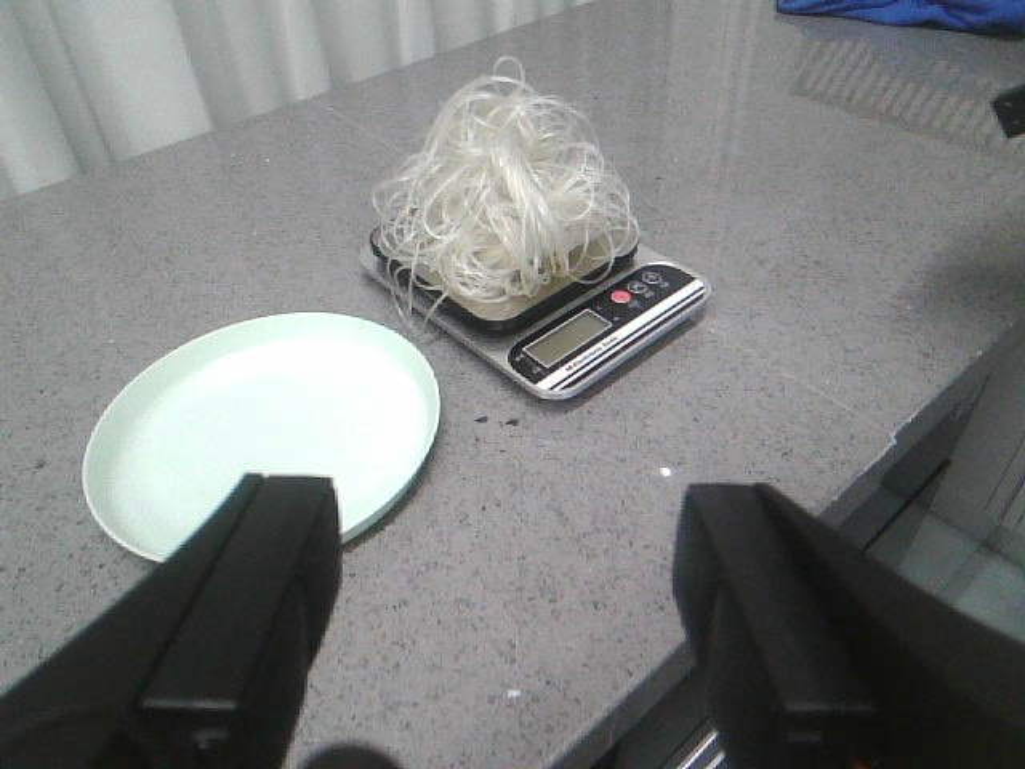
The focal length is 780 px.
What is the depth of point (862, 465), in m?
0.400
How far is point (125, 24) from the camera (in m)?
0.679
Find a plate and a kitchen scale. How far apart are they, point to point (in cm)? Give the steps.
Plate: at (305, 393), depth: about 45.6 cm
Kitchen scale: at (556, 340), depth: about 45.5 cm
Difference across the image: about 14.9 cm
Depth difference = 45.6 - 45.5 = 0.1 cm
Straight-line distance = sqrt(difference across the image^2 + depth difference^2) = sqrt(14.9^2 + 0.1^2) = 14.9 cm
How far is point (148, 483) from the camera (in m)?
0.410
